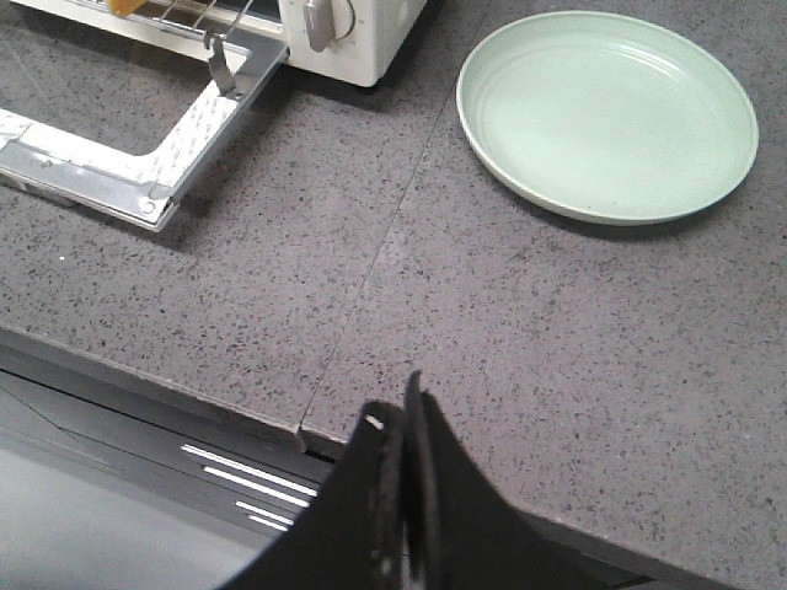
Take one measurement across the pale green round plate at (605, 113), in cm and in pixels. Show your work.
True span ≈ 19.4 cm
Opposite edges: (457, 102), (757, 135)
Span in the image = sqrt((757 - 457)^2 + (135 - 102)^2) = 302 px
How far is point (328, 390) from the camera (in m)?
0.32
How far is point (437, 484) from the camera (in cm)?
8.2
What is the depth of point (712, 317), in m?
0.35
